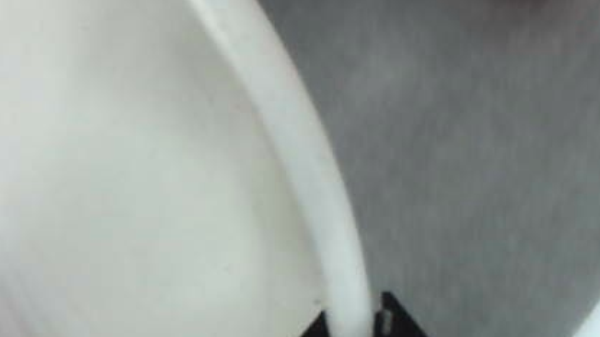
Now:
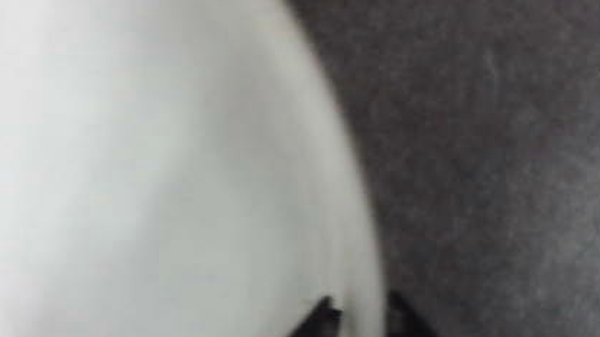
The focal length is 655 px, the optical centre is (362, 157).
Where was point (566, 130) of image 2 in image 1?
[530, 244]
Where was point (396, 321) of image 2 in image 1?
on the gripper
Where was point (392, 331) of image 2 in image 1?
on the gripper
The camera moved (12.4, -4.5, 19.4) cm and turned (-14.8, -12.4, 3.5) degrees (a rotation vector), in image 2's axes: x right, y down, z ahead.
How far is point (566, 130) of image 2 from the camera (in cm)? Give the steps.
In image 1: (530, 244)
Lens distortion: small
Without the rotation = (530, 244) rotated by (14.8, 12.4, -3.5) degrees = (694, 57)
Shift in x = 694 - 566 = 128 px
Pixels from centre = 694 - 362 = 332 px
Depth = (focal length * move right - pixels from centre * move ahead) / shift = (655 * 12.4 - 332 * 19.4) / 128 = (8122 - 6440.8) / 128 = 1681.2 / 128 = 13.1 cm
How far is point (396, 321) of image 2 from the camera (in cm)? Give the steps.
In image 1: it moves with the camera, so can't triangulate
Depth by eye: about 11.3 cm
